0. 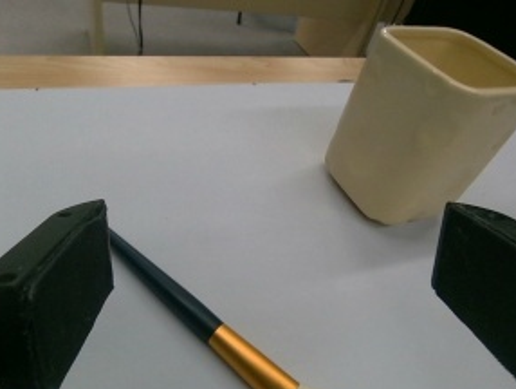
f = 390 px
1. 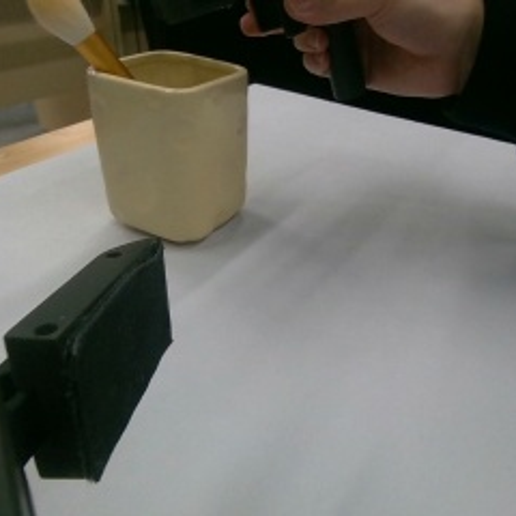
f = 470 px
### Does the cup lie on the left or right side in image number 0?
right

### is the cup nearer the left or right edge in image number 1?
left

